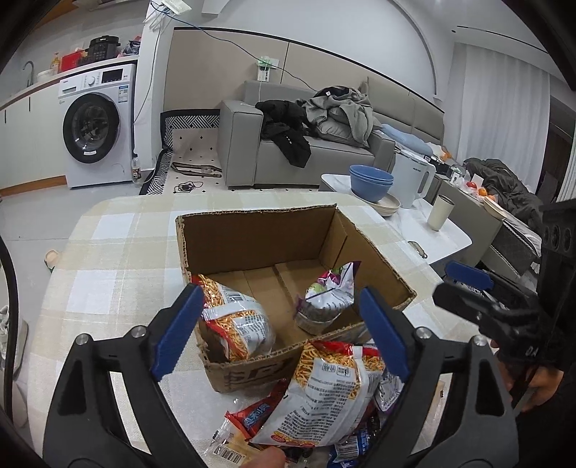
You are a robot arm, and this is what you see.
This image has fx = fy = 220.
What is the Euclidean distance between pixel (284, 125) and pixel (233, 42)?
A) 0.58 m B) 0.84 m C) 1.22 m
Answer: C)
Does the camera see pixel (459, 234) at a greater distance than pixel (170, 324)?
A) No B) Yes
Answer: B)
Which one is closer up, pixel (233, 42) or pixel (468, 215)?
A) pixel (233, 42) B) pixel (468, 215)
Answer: B)
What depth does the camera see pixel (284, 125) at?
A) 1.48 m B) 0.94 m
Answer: A)
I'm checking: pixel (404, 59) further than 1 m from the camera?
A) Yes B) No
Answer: A)
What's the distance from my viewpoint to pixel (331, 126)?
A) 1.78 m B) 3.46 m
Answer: A)
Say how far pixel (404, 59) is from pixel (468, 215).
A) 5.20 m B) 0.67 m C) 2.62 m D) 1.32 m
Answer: C)
